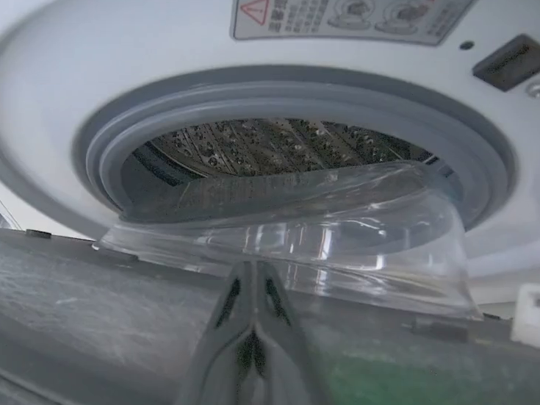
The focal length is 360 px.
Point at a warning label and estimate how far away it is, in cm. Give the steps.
Position in the image: (413, 17)
Endpoints: (233, 18), (460, 18)
Size in the image = 460 − 233 = 227 px
True size ≈ 8.6 cm
Distance from the camera = focal length × true size / size in the image = 360 × 8.6 / 227 = 13.6 cm
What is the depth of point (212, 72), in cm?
17.2
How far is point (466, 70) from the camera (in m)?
0.156
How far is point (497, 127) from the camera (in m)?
0.191
